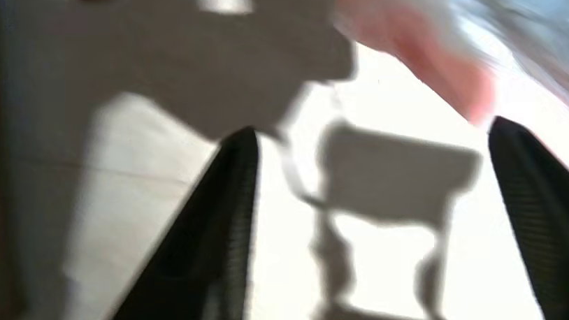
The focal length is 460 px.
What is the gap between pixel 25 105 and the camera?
0.448 metres

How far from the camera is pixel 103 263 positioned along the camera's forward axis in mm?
511

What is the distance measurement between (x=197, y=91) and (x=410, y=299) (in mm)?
288

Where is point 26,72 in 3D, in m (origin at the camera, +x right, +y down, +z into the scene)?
(-0.229, -0.079, 0.434)

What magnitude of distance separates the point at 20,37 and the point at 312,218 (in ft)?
0.998

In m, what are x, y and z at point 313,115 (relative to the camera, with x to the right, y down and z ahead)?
(0.027, -0.040, 0.413)

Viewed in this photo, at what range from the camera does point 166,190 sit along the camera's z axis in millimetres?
469

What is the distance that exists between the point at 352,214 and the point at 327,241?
38mm

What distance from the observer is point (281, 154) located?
0.431 meters

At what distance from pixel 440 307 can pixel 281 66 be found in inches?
11.17

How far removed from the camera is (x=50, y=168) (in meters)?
0.474

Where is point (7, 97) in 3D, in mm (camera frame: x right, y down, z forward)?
(-252, -57, 447)

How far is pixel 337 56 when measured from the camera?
39.1 cm

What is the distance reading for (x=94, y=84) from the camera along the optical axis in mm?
431

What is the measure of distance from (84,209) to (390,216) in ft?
1.014

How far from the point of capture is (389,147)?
0.414 meters

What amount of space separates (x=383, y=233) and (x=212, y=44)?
0.234 metres

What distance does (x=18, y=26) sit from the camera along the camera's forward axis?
417 millimetres
